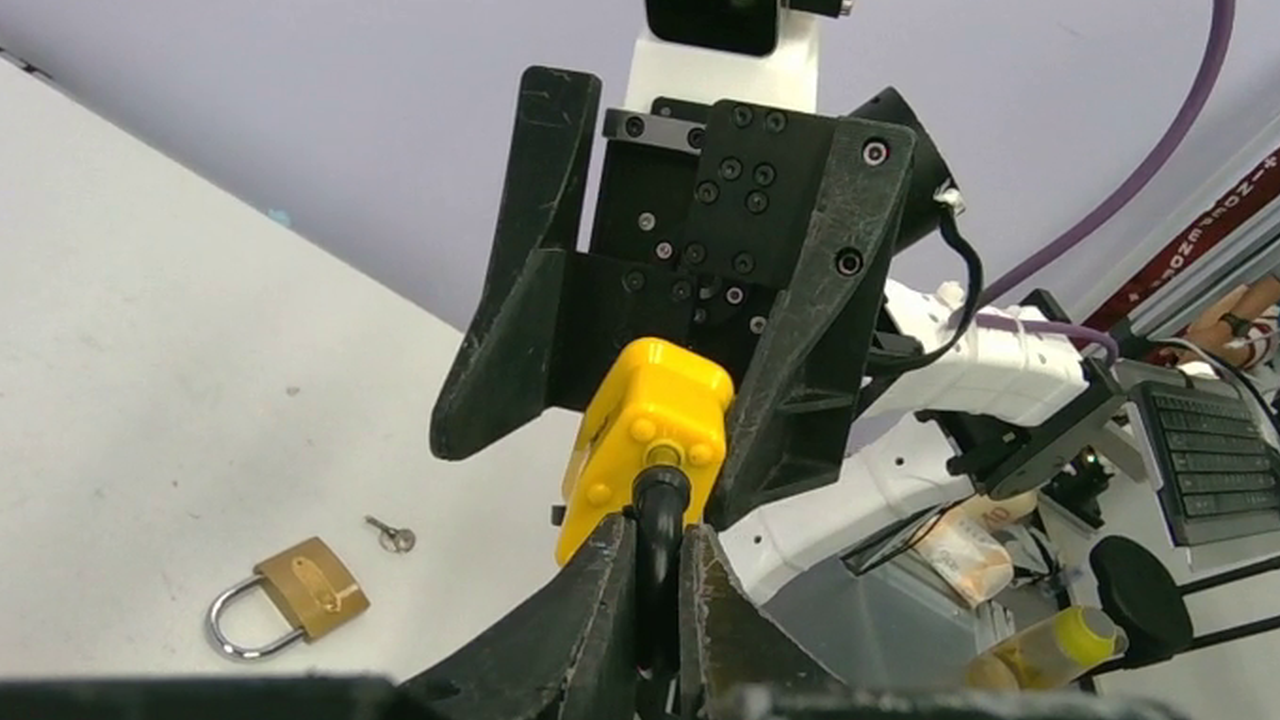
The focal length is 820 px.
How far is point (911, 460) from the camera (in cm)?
57.7
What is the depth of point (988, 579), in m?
1.073
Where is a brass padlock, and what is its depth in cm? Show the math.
Position in the image: (302, 577)
Edges: (258, 564), (301, 638)
Span in pixels = √((301 - 258)² + (638 - 564)²) = 86 px
Actual span ≈ 6.1 cm
Distance = focal length × actual span / span in pixels = 820 × 6.1 / 86 = 58.2 cm
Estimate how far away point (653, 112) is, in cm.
24.8
